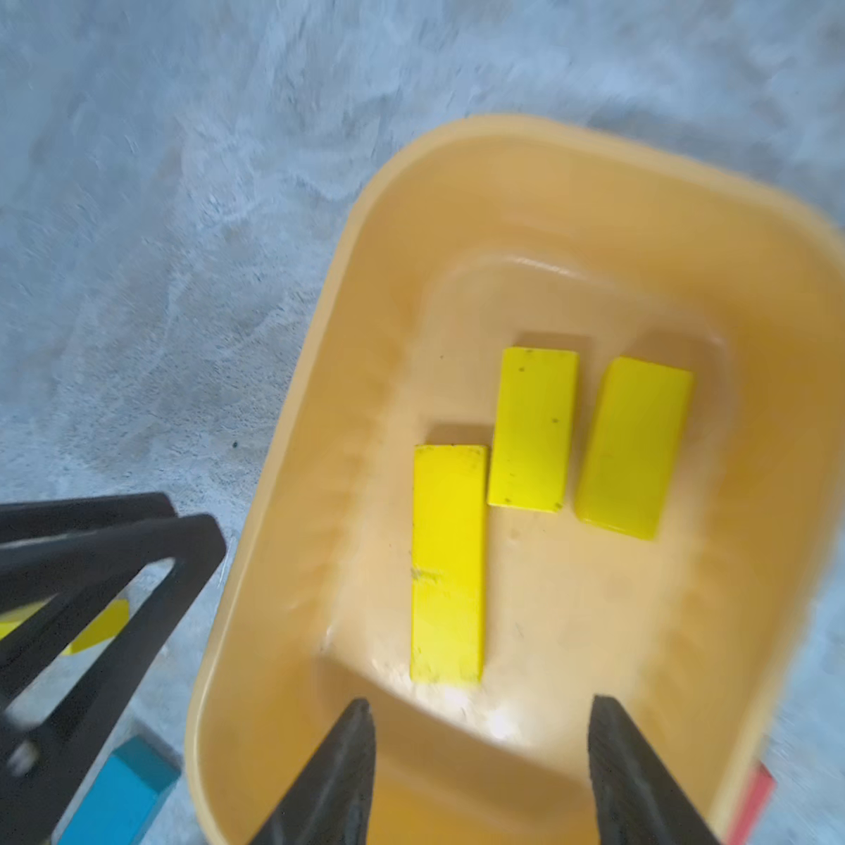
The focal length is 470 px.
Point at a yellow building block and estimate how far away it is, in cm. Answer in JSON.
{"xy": [447, 467], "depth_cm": 19.3}
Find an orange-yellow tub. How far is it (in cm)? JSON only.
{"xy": [536, 233], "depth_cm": 18.7}
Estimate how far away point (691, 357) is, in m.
0.195
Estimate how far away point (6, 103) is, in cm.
25.3
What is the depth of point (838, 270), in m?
0.140
